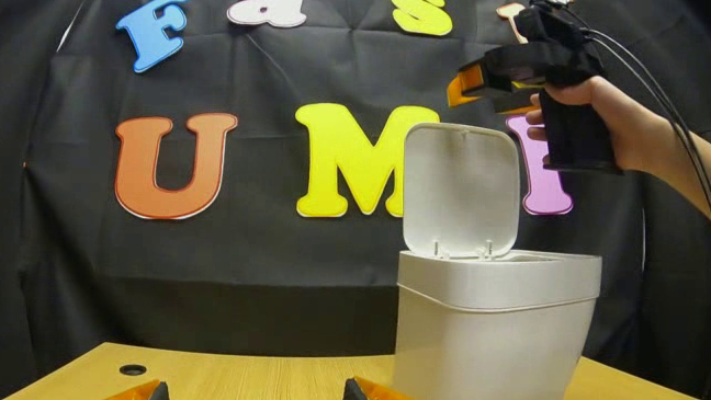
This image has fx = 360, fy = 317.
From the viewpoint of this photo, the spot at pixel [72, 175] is 585mm away.
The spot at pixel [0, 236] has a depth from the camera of 442mm.
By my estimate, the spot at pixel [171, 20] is 746mm from the camera.
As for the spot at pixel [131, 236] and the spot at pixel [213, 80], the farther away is the spot at pixel [213, 80].
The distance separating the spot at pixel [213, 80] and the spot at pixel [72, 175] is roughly 412mm.
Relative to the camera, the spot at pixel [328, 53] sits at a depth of 805mm.
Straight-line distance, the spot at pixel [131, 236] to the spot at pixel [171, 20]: 673mm.
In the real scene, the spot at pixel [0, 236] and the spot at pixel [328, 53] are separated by 901mm, point to point.
